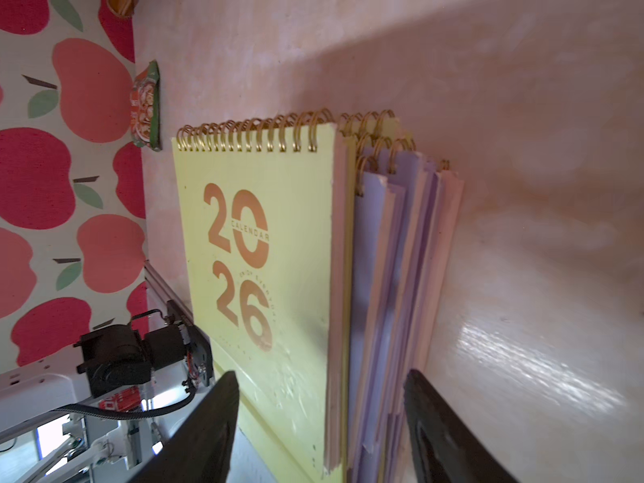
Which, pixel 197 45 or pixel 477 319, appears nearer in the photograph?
pixel 477 319

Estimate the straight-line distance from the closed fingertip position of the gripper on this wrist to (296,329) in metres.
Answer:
0.025

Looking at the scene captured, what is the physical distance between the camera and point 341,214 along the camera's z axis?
0.303 feet

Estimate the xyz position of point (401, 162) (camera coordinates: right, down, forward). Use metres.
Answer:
(0.029, -0.027, 0.100)

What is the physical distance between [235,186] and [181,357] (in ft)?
1.464

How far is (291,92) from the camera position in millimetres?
231

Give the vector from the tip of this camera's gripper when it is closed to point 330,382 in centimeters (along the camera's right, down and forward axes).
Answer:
(0.4, 0.4, 1.3)

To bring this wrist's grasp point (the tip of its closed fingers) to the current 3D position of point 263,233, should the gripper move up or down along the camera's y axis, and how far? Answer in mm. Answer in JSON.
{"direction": "up", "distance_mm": 51}

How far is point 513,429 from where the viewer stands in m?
0.146

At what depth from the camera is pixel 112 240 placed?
65.9 cm

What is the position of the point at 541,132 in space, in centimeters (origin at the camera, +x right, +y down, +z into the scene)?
(9.8, -4.6, 12.1)

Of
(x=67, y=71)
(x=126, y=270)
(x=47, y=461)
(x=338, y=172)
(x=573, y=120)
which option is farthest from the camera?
(x=47, y=461)

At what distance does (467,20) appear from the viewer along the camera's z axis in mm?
135

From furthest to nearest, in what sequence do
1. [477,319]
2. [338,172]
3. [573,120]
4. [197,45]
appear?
[197,45], [477,319], [573,120], [338,172]

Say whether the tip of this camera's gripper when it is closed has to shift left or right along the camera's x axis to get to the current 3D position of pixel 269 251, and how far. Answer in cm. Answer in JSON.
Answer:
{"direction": "left", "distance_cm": 2.2}

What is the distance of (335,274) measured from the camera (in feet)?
0.316

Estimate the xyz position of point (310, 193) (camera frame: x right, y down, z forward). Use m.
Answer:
(-0.004, -0.015, 0.093)

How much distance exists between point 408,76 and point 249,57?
0.184m

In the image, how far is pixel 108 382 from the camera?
15.00 inches

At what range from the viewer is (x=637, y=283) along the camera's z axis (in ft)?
0.355

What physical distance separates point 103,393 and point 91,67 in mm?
595

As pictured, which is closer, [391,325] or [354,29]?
[391,325]

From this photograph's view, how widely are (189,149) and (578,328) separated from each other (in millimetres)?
212

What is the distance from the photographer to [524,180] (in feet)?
0.419

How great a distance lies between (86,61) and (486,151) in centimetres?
77.1

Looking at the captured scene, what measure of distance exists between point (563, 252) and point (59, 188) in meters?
0.812

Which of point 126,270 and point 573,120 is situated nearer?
point 573,120
